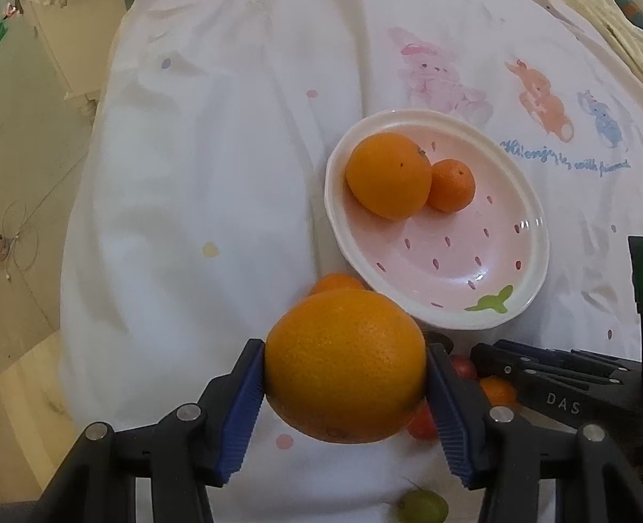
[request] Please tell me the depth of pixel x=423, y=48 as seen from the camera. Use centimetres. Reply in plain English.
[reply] Pixel x=423, y=48 sits about 33.1 centimeters away.
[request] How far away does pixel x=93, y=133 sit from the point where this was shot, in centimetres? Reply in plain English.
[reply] Pixel x=93, y=133 sits about 23.9 centimeters away.
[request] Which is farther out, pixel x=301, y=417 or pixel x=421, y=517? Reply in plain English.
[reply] Pixel x=421, y=517, I'd say.
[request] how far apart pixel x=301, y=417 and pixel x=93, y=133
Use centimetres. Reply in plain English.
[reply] Looks like 30.2 centimeters.
